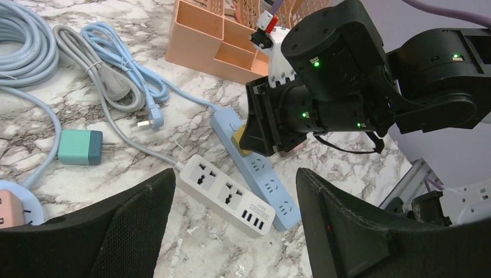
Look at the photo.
(1) Is the white power strip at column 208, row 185 the wrong answer to 'which is more to the right in this image, the white power strip or the plug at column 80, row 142?'
Solution: No.
(2) To shift a zoomed-in viewing window from the plug over to the white power strip, would the window move right or left?
Solution: Right.
(3) If the picture loses rows of pixels from its top, does the plug outlast the white power strip?
Solution: No.
